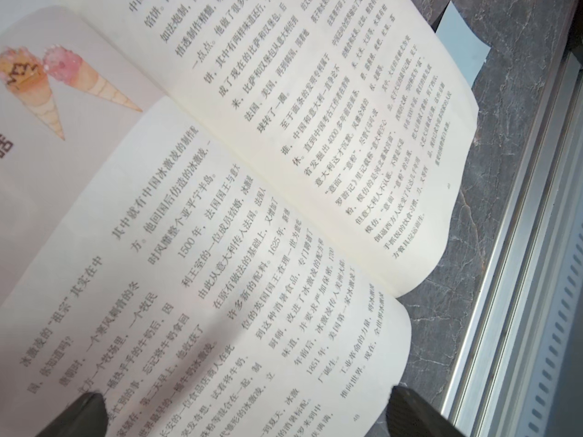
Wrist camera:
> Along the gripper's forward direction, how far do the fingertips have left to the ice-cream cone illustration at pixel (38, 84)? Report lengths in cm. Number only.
6
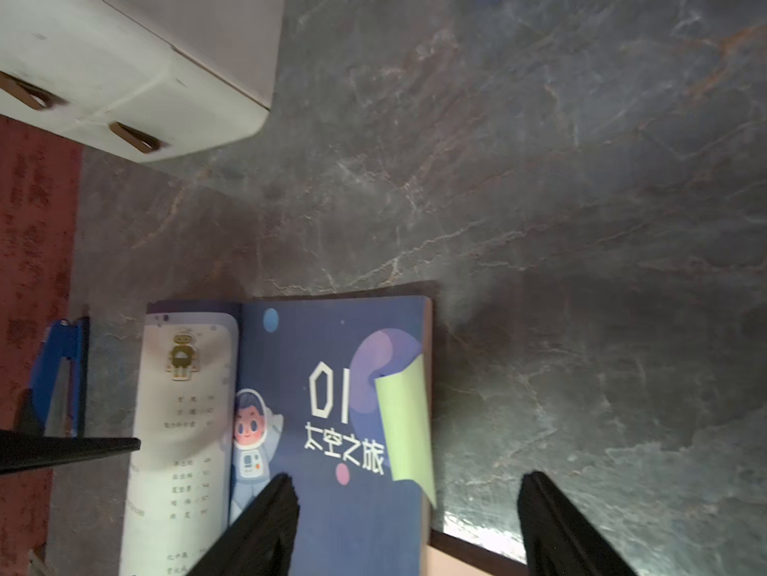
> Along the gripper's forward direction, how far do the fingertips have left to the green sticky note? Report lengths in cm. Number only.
8
